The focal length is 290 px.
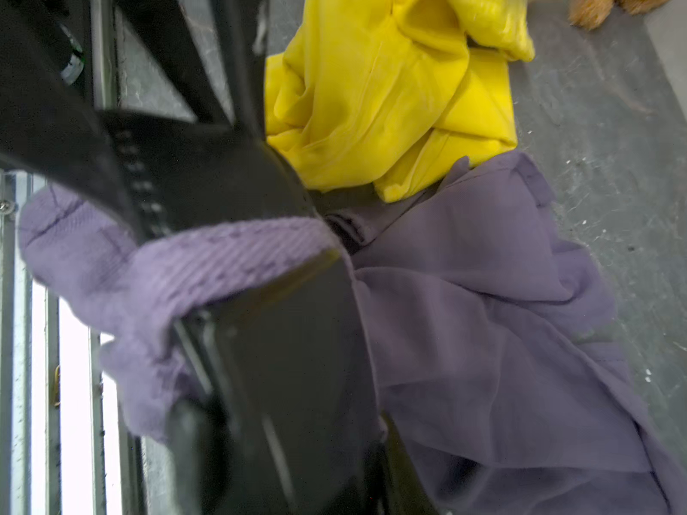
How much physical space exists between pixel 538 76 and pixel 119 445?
0.578 m

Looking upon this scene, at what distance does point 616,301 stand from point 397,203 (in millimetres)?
270

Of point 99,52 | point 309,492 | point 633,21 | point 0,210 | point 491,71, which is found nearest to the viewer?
point 309,492

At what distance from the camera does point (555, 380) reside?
0.242 m

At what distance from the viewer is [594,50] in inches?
15.91

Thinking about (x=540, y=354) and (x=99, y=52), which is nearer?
(x=540, y=354)

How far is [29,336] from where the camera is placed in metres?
0.229

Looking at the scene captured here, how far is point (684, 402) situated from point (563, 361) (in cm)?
19.8

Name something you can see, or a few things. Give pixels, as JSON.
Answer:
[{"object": "black belt", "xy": [194, 178]}]

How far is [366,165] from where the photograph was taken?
24.6 cm

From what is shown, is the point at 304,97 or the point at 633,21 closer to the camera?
the point at 304,97

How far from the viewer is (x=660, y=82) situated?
412 mm

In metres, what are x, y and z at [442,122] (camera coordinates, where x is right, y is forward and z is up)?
(0.107, 0.312, 0.136)

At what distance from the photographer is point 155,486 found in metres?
0.221

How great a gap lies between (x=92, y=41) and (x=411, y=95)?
31.5 centimetres

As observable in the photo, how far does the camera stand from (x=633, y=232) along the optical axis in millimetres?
348

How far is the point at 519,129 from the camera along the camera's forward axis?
35.3cm

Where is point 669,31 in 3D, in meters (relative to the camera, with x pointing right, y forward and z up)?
(0.470, 0.419, 0.303)
